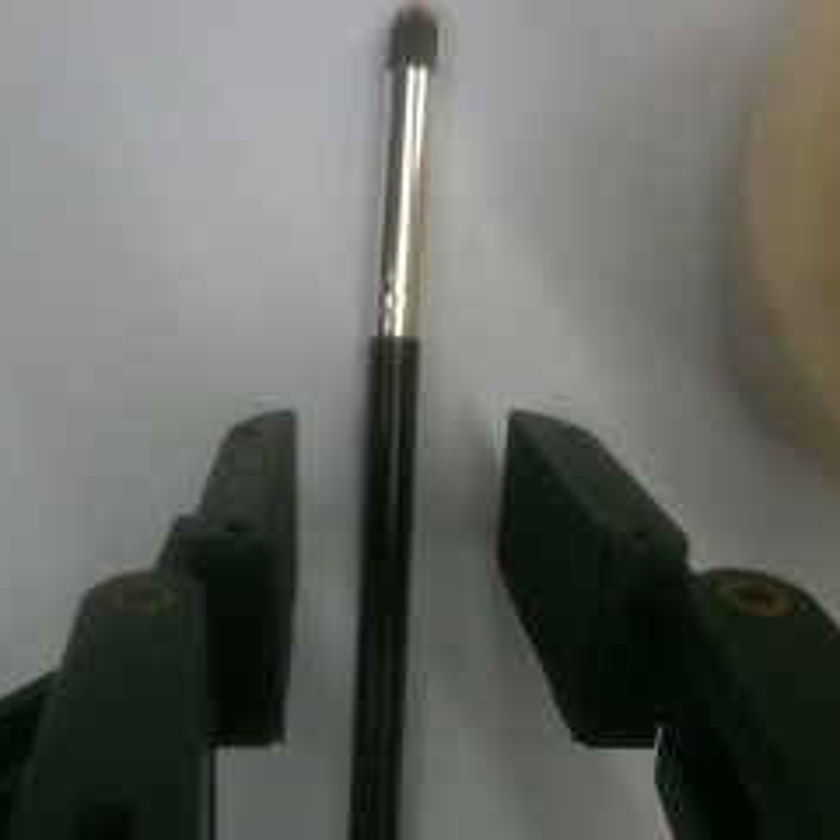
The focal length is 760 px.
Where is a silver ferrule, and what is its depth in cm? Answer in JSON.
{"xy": [407, 78], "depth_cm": 11.9}
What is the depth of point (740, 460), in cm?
11.9
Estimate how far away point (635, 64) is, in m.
0.121
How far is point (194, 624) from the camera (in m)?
0.064
